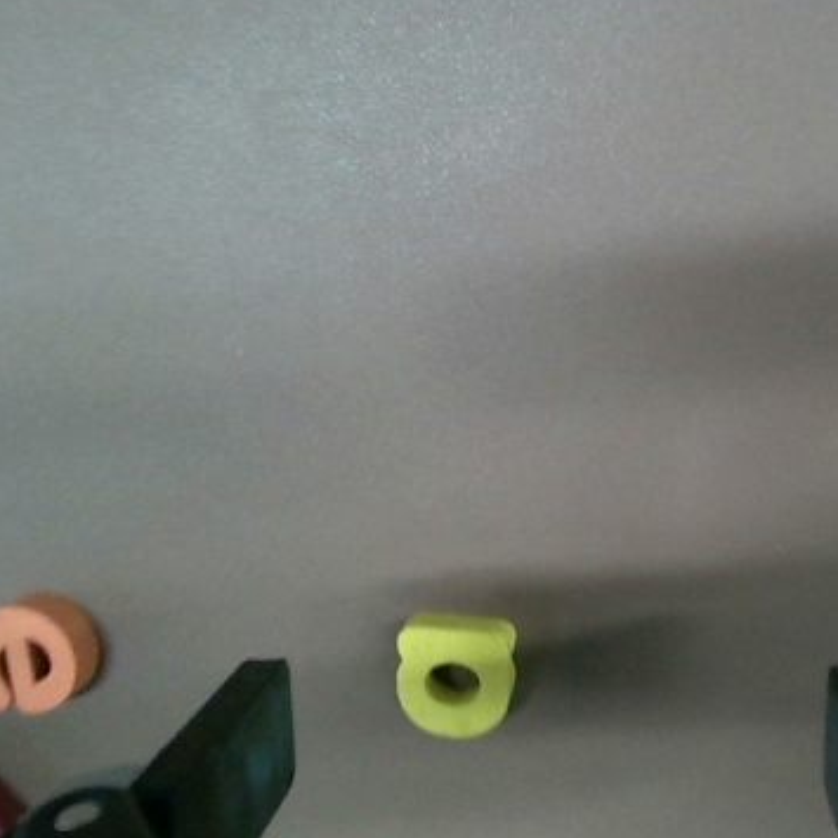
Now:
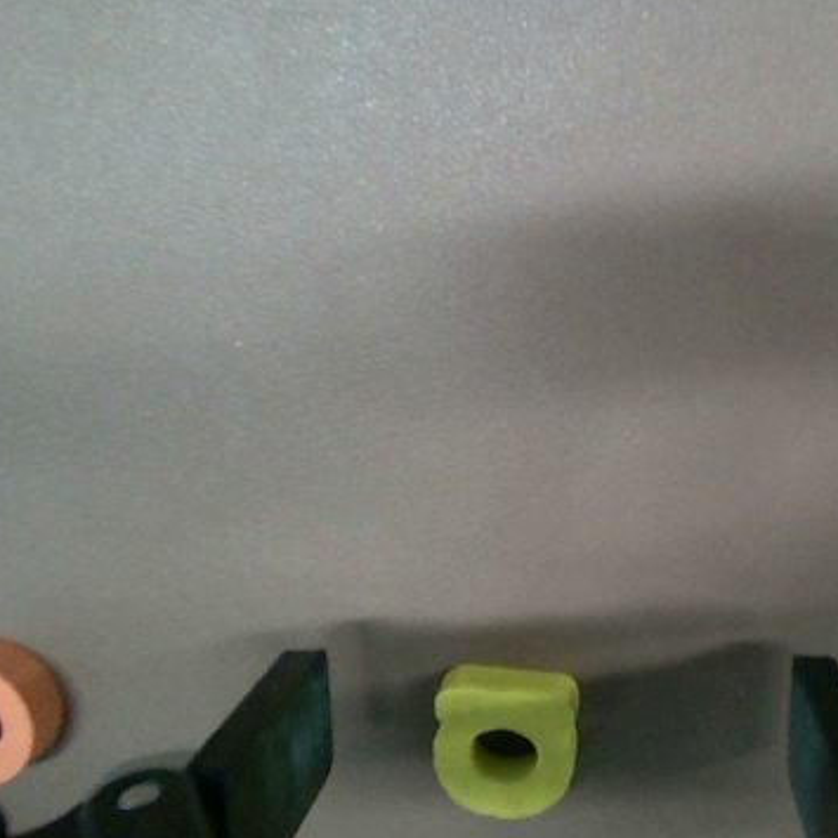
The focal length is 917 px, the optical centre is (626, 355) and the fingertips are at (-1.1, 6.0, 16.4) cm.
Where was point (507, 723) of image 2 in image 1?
[455, 658]
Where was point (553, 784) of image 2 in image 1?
[494, 708]
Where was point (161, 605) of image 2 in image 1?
[180, 565]
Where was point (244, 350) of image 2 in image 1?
[244, 357]
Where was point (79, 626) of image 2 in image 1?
[113, 582]
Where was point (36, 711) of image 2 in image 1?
[78, 652]
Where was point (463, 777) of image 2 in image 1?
[420, 702]
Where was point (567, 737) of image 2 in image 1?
[505, 670]
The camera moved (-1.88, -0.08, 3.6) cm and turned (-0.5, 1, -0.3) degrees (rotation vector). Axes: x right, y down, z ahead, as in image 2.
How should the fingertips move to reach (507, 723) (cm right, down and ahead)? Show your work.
Match in image 1: (455, 658)
Lens distortion: small
With the camera's turn undone = (455, 658) rotated by (0.5, -1, 0.3) degrees = (437, 649)
Parallax in y = 649 - 723 = -74 px
Pixels from centre = 649 - 355 = 294 px
Depth = (focal length * move down - pixels from centre * move ahead) / parallax = (917 * (-0.08) - 294 * 3.6) / (-74) = (-73.36 - 1058.4) / (-74) = -1131.76 / (-74) = 15.3 cm
Right of the camera = (x - centre x) * depth / focal length = (507 - 626) * 15.3 / 917 = -2.0 cm
Down from the camera = (y - centre y) * depth / focal length = (723 - 355) * 15.3 / 917 = 6.1 cm
From the fingertips = (right, down, depth) - fingertips = (-2.0, 6.1, 15.3) - (-1.1, 6.0, 16.4) = (-0.9, 0.1, -1.1) cm
Between the fingers? yes
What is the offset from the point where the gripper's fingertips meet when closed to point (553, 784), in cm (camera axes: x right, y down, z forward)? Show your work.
Match in image 1: (494, 708)
Lens distortion: small
With the camera's turn undone = (494, 708) rotated by (0.5, -1, 0.3) degrees = (476, 699)
Parallax in y = 699 - 784 = -85 px
Pixels from centre = 699 - 355 = 344 px
Depth = (focal length * move down - pixels from centre * move ahead) / parallax = (917 * (-0.08) - 344 * 3.6) / (-85) = (-73.36 - 1238.4) / (-85) = -1311.76 / (-85) = 15.4 cm
Right of the camera = (x - centre x) * depth / focal length = (553 - 626) * 15.4 / 917 = -1.2 cm
Down from the camera = (y - centre y) * depth / focal length = (784 - 355) * 15.4 / 917 = 7.2 cm
From the fingertips = (right, down, depth) - fingertips = (-1.2, 7.2, 15.4) - (-1.1, 6.0, 16.4) = (-0.1, 1.2, -1.0) cm
Between the fingers? maybe
